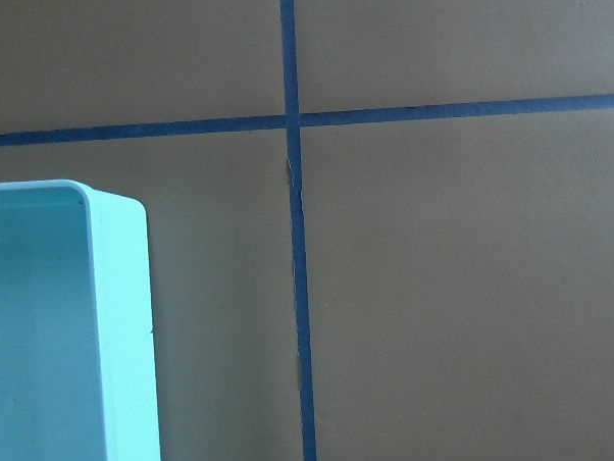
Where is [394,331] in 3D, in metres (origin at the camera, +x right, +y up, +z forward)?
(0.068, -0.079, 0.369)

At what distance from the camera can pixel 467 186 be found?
14.22 inches

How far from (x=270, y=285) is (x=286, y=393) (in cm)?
8.7

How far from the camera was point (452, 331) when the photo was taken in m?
0.37

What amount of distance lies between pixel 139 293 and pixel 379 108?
0.23 metres

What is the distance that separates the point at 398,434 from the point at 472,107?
0.26m

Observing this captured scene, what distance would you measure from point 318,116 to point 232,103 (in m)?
0.07

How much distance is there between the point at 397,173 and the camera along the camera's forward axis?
0.36 meters

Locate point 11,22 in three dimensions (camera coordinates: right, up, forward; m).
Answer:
(-0.232, 0.163, 0.367)

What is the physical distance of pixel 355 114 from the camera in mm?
362

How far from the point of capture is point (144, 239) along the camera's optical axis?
0.36m

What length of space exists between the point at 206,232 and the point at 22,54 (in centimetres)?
20.1

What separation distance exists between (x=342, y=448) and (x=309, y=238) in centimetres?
16.8

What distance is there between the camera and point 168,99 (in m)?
0.37

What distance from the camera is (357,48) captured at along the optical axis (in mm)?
359

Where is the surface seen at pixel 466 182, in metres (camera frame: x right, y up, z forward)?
(0.122, 0.037, 0.361)

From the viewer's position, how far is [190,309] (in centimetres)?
37.3

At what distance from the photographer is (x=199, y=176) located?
368 mm
